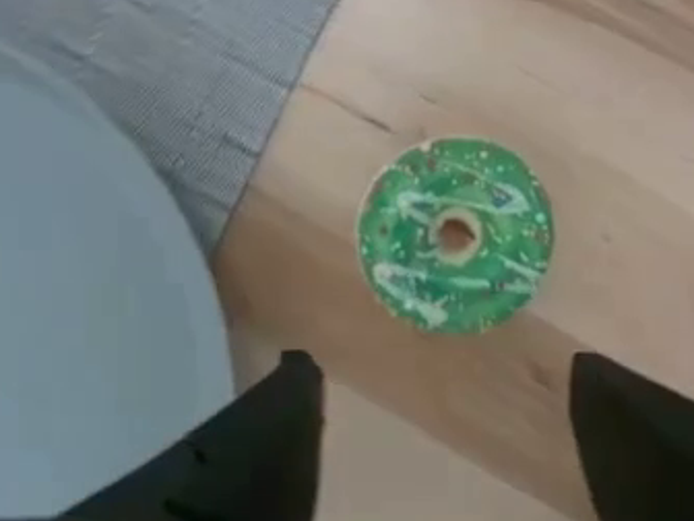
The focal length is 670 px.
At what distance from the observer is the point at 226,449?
0.07 metres

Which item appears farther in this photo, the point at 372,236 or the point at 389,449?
the point at 389,449

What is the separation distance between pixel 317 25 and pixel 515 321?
0.10 metres

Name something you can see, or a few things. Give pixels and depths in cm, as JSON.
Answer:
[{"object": "tiny green donut", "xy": [457, 232], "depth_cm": 16.1}]

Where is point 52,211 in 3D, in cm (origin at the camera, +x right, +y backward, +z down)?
(-8.0, -18.6, -1.3)

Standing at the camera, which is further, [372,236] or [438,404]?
[438,404]

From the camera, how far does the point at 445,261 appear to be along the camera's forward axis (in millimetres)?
162

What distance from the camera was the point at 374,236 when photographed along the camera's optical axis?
6.43 inches

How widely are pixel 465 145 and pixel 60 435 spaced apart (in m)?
0.14

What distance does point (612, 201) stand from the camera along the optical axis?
0.17 metres

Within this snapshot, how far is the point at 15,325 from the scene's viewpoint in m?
0.19

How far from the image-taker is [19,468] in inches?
7.68

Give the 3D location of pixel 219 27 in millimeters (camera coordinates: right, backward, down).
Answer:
(-34, -180, -62)

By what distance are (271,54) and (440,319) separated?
0.273ft

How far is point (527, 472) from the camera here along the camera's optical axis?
0.18 m

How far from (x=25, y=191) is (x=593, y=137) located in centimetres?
15.3

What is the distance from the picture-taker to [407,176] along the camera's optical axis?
0.16m

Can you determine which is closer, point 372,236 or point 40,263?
point 372,236
